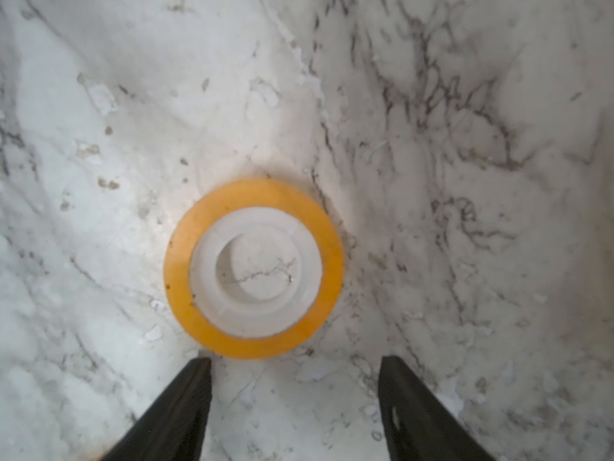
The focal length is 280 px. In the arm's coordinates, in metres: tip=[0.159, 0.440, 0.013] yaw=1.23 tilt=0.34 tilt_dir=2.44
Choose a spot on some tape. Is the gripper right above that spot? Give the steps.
Tape: at (248, 193)
Spot straight below the gripper: (287, 366)
Offset right in the picture ≈ -0.013 m
Offset up in the picture ≈ 0.059 m
Picture right, in the arm's axes = (cos(yaw), sin(yaw)) = (cos(1.23), sin(1.23)) = (0.334, 0.942)
Picture up, in the arm's axes = (-sin(yaw), cos(yaw)) = (-0.942, 0.334)
Move = offset right × picture right + offset up × picture up = -0.013 × (0.334, 0.942) + 0.059 × (-0.942, 0.334) = (-0.060, 0.007) m
New position = tip + move = (0.159, 0.440) + (-0.060, 0.007) = (0.099, 0.447) m
Length of the move = √((-0.060)² + 0.007²) = 0.060 m
Lined up (within 0.02 m)? 0.060 ≥ 0.02, so no
